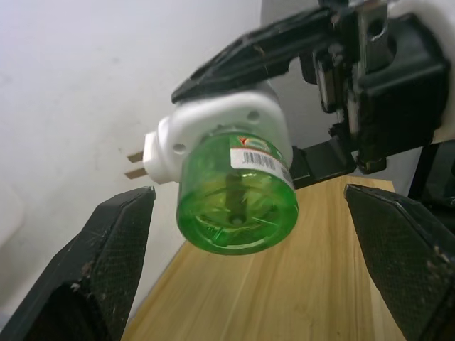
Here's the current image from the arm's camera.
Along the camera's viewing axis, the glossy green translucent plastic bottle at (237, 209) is 10 centimetres out.
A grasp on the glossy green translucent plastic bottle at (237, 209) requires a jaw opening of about 4 centimetres.
